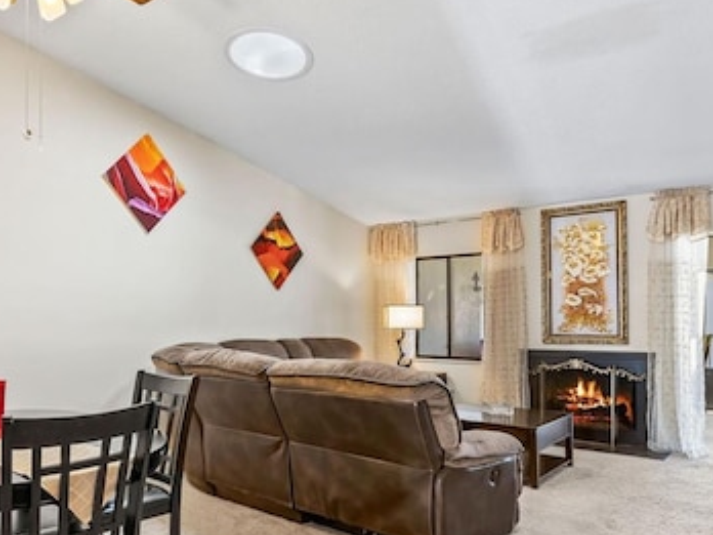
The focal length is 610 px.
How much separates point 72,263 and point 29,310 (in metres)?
0.48

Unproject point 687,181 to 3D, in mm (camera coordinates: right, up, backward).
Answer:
(2722, 696, -5537)

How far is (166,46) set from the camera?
4056 mm

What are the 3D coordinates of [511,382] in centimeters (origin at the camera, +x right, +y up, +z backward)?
(152, -116, -626)

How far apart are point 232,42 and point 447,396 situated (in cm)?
270

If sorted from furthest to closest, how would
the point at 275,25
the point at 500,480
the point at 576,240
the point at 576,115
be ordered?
the point at 576,240, the point at 576,115, the point at 275,25, the point at 500,480

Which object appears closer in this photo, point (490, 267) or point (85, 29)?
point (85, 29)

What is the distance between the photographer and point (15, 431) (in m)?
1.42

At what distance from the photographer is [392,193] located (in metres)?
6.40

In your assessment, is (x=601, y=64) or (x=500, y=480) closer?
(x=500, y=480)

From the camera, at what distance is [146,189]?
4.88m

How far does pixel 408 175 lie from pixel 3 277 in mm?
3608

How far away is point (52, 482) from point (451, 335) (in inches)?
226

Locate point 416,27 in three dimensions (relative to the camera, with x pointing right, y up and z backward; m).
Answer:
(0.33, 1.38, -3.71)

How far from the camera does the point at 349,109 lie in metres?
4.76

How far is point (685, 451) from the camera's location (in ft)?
17.7

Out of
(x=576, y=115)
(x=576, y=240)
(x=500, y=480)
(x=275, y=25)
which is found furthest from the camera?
(x=576, y=240)

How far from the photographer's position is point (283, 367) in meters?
3.16

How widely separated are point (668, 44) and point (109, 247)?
3.88 meters

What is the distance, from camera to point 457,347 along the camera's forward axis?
23.2 ft

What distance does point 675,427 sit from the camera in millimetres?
5504

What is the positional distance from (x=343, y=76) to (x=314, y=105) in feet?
1.63
